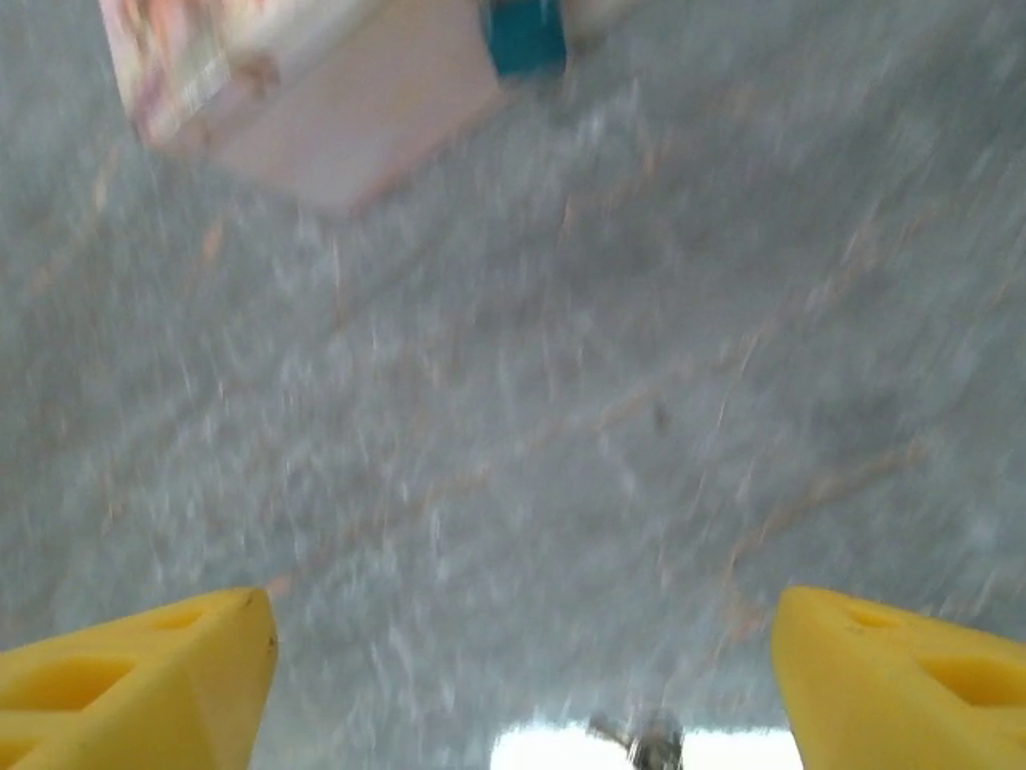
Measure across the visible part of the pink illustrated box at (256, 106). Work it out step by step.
Actual size ≈ 12.2 cm
Edges: (125, 106), (496, 106)
Apparent size = 496 − 125 = 371 px
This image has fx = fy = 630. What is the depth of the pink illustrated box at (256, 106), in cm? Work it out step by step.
Distance from the camera = focal length × actual size / apparent size = 630 × 12.2 / 371 = 20.7 cm
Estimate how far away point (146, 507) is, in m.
0.316
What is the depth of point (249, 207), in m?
0.296
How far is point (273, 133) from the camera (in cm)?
20.4
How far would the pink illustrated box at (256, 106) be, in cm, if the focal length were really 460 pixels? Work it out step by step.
Distance from the camera = focal length × actual size / apparent size = 460 × 12.2 / 371 = 15.1 cm
